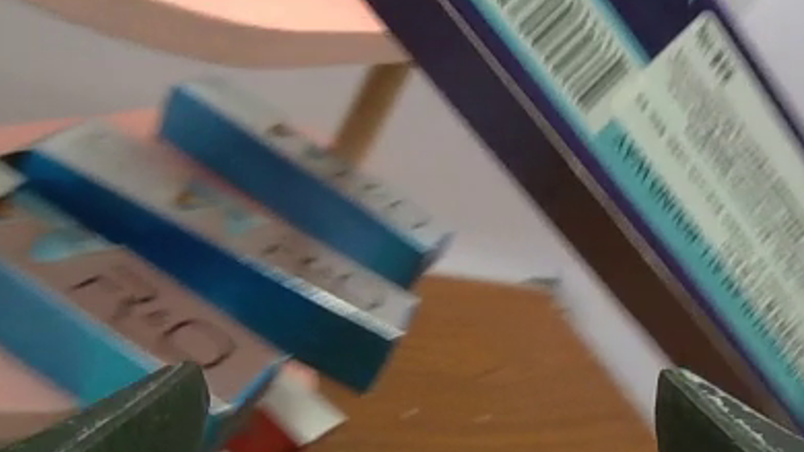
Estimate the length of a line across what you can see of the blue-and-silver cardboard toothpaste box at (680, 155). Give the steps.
Actual span: about 5.6 cm
Opposite edges: (571, 242), (770, 85)
Span in the image = sqrt((770 - 571)^2 + (242 - 85)^2) = 253 px
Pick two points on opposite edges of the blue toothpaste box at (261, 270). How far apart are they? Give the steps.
Actual span: about 18.6 cm
Opposite edges: (45, 139), (393, 350)
Span in the image = sqrt((393 - 45)^2 + (350 - 139)^2) = 407 px
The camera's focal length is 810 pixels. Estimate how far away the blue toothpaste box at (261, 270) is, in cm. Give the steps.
Distance from the camera = focal length * actual span / span in the image = 810 * 18.6 / 407 = 37.0 cm
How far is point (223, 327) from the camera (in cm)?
32.5
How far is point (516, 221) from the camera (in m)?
1.04
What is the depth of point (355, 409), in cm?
69.6
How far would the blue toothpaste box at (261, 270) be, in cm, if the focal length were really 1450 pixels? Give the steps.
Distance from the camera = focal length * actual span / span in the image = 1450 * 18.6 / 407 = 66.3 cm
